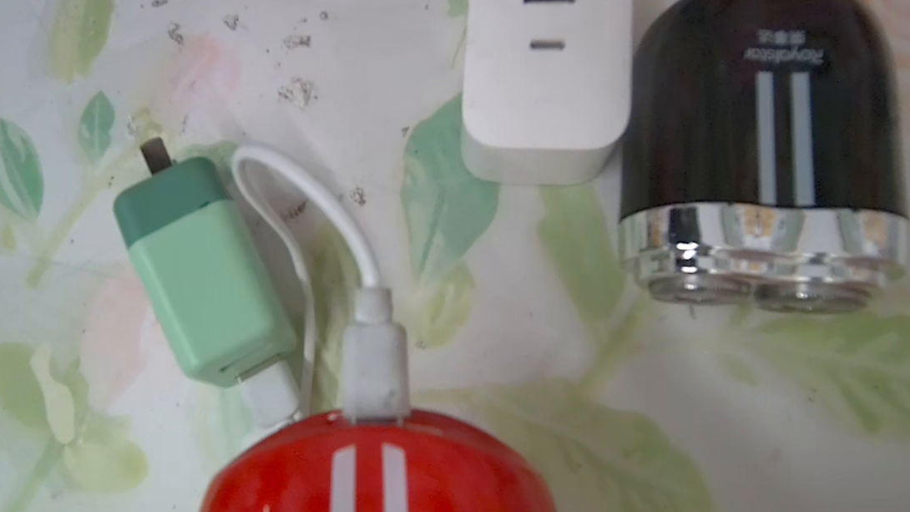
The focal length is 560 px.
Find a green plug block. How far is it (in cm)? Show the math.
Location: (189, 245)
Edge pixels: (144, 286), (250, 236)
Size in pixels = √((250 − 144)² + (286 − 236)²) = 117 px
Real size ≈ 3.0 cm
Depth = focal length × real size ÷ size in pixels = 560 × 3.0 ÷ 117 = 14.4 cm
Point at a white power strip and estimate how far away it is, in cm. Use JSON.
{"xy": [546, 92], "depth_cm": 13.7}
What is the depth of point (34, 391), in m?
0.18
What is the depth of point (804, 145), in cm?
11.8
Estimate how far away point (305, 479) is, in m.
0.07
